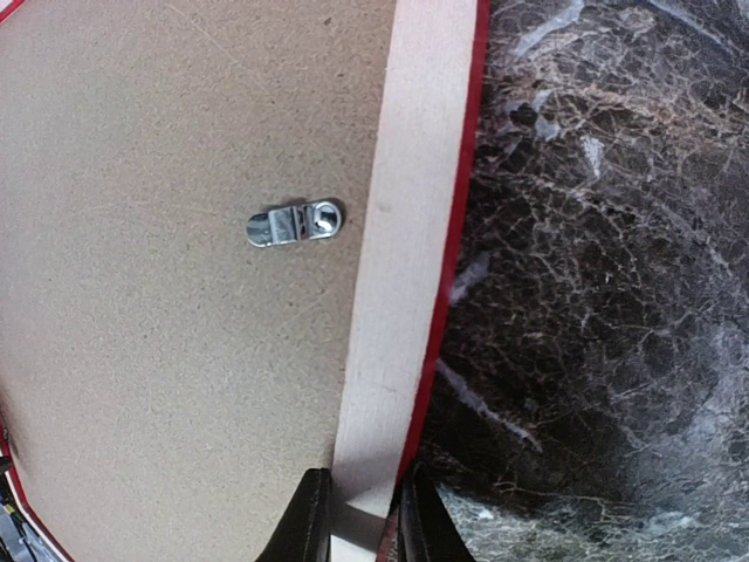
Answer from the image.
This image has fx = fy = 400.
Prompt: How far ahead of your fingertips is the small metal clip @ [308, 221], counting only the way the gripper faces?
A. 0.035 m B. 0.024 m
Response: B

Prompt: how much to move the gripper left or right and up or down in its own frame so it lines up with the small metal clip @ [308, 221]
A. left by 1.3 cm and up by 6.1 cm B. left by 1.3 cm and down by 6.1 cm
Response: A

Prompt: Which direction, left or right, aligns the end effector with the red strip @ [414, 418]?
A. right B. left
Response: A

